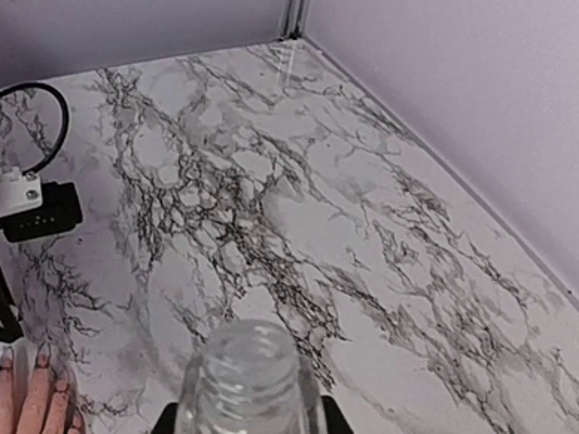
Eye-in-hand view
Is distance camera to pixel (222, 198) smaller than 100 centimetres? Yep.
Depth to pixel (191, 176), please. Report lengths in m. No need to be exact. Approx. 0.58 metres.
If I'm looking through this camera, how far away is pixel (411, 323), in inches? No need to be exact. Approx. 19 inches.
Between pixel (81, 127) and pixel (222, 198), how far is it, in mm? Approx. 210 millimetres.
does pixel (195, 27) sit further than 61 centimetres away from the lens Yep.
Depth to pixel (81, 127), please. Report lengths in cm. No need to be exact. Approx. 60 centimetres.
